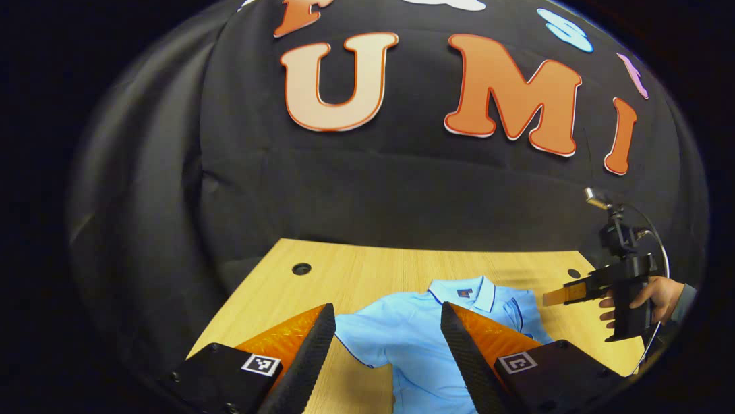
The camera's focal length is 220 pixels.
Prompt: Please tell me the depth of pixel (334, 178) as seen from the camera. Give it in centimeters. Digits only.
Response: 58.7

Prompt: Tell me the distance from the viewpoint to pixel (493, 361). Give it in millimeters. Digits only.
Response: 60

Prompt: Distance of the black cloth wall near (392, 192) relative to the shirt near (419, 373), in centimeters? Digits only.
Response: 48.3

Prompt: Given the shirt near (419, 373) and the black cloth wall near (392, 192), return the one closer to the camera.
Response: shirt

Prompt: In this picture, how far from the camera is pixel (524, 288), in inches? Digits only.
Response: 16.3

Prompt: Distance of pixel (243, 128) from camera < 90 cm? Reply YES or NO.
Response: YES

